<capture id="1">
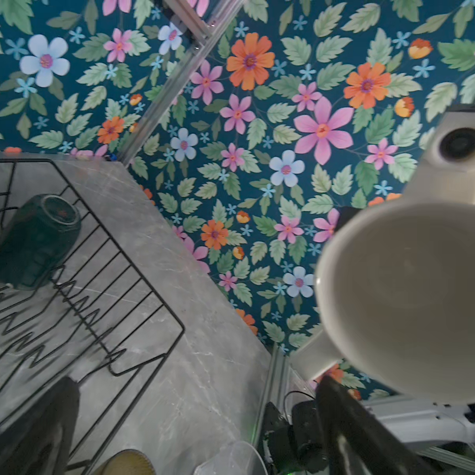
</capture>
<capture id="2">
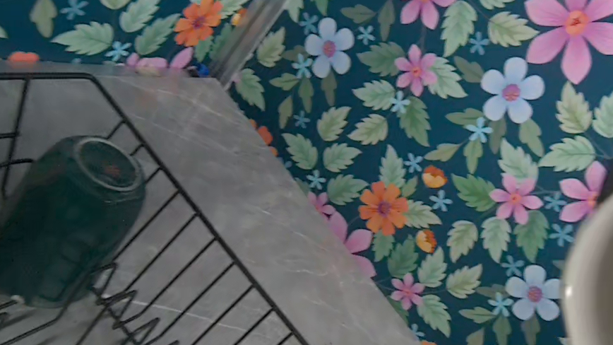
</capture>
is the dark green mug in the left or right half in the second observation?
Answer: left
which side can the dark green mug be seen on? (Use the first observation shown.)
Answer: left
